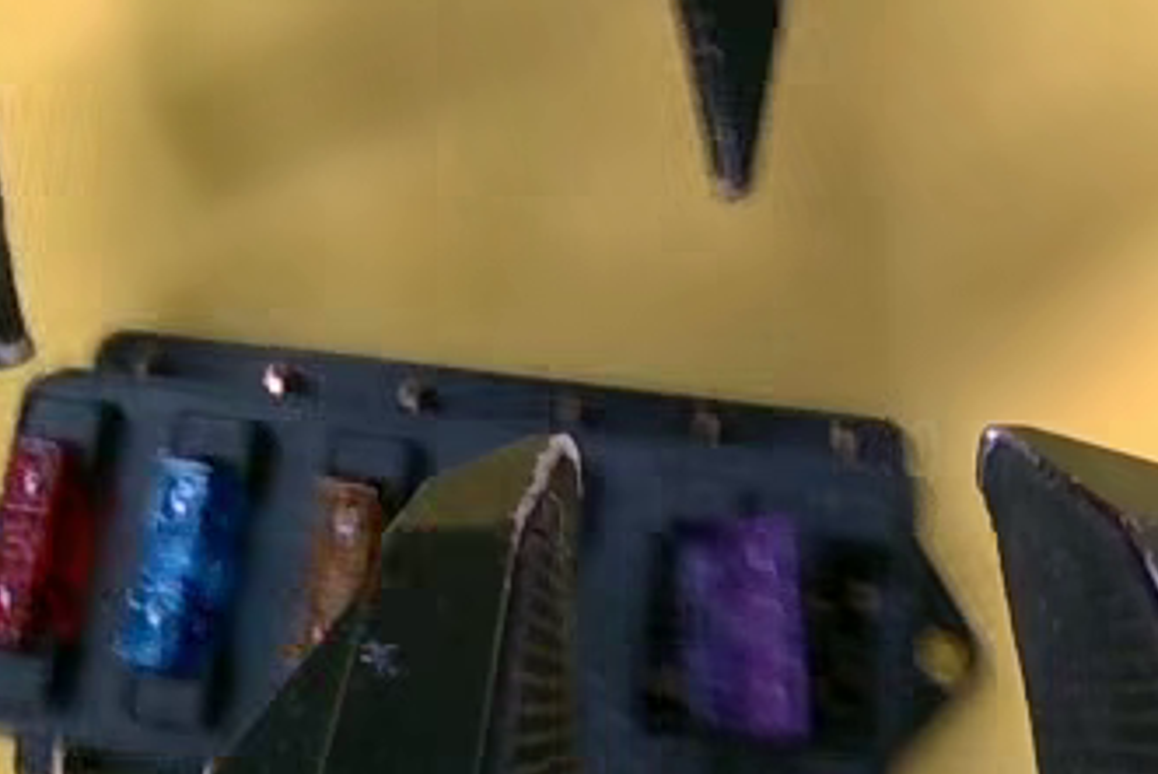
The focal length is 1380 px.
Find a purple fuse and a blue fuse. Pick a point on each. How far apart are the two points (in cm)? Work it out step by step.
Purple fuse: pixel (743, 628), depth: about 13.4 cm
Blue fuse: pixel (190, 541), depth: about 13.7 cm
Gap across the image: about 5.6 cm
Depth gap = 13.7 - 13.4 = 0.3 cm
Total distance = sqrt(gap across the image^2 + depth gap^2) = sqrt(5.6^2 + 0.3^2) = 5.6 cm
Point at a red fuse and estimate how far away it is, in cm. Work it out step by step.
Position in the image: (43, 523)
Edge pixels: (22, 650), (56, 442)
Apparent span = sqrt((56 - 22)^2 + (650 - 442)^2) = 211 px
Physical span: about 2.1 cm
Distance from the camera = focal length * physical span / apparent span = 1380 * 2.1 / 211 = 13.7 cm
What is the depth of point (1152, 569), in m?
0.072
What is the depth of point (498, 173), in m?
0.167
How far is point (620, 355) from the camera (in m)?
0.163
